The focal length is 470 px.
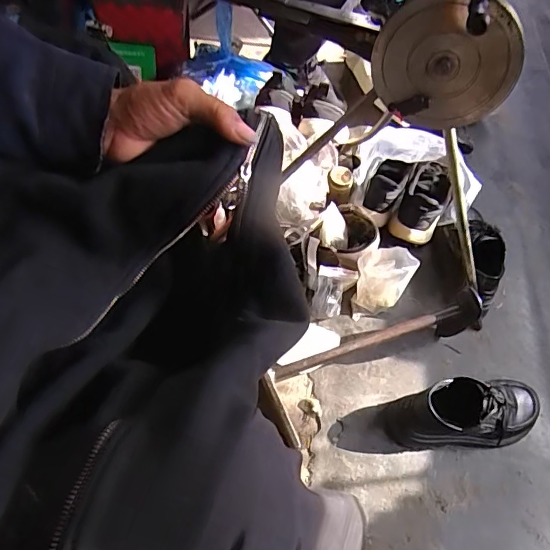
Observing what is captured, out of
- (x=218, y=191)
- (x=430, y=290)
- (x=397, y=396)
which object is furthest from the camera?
(x=430, y=290)

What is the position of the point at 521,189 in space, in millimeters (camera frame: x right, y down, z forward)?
(562, -195, 1072)

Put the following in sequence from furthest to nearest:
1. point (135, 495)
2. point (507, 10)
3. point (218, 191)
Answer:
point (507, 10)
point (218, 191)
point (135, 495)

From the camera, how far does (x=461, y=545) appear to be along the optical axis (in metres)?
0.682

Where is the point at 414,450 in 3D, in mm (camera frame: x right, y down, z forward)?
(218, 274, 729)

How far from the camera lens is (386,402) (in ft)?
2.510

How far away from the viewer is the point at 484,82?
1.819ft

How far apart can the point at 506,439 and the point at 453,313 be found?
0.694 feet

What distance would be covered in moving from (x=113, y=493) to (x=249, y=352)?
11.8 centimetres

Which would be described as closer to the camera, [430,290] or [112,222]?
[112,222]

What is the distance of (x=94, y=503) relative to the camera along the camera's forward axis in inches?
9.93

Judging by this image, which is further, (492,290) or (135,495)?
(492,290)

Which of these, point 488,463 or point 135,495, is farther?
point 488,463

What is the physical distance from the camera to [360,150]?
0.991 metres

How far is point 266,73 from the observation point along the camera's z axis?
36.88 inches

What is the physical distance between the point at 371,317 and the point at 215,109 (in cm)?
57.5

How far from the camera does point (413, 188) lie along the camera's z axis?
0.902 meters

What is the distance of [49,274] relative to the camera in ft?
1.135

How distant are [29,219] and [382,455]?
604 millimetres

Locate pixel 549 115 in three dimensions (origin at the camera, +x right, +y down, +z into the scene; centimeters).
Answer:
(71.3, -41.3, 121.7)

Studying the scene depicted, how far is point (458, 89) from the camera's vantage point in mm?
567

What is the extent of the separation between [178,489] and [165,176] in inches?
8.25

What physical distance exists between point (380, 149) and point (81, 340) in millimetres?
712
